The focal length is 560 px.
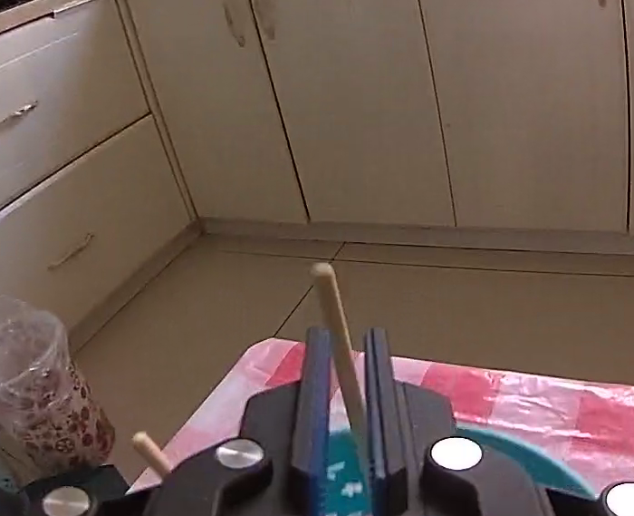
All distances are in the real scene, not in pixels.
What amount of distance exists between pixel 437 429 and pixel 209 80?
1284 millimetres

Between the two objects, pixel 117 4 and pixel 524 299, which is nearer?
pixel 524 299

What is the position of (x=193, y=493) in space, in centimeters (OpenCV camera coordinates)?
(-1.8, 3.5, 7.5)

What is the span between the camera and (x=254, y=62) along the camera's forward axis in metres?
1.179

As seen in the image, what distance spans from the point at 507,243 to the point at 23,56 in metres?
1.140

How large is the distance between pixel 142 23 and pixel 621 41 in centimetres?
108.5

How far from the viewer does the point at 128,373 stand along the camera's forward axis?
1181mm

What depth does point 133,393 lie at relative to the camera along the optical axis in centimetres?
112.0

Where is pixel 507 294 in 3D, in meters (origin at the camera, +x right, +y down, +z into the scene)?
(0.385, 0.078, 1.084)

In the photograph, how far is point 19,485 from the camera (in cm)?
84.5

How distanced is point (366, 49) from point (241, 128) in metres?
0.396

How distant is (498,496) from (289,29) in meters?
1.144

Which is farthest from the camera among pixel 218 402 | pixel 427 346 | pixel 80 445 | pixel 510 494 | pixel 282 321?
pixel 282 321

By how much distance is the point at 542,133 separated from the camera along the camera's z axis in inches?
38.41

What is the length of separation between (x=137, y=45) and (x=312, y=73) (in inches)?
19.75

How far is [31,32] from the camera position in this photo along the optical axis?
1.033 meters

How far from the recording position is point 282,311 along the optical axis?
1241 millimetres

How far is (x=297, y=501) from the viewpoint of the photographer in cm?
8.0

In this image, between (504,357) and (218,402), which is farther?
(504,357)

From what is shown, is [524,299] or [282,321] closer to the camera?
[524,299]

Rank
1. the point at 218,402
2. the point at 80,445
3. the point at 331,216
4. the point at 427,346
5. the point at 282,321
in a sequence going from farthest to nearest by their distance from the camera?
1. the point at 331,216
2. the point at 282,321
3. the point at 427,346
4. the point at 80,445
5. the point at 218,402

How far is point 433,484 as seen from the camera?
79 millimetres

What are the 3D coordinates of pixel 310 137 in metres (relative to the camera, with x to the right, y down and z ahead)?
(-0.016, -0.270, 1.231)
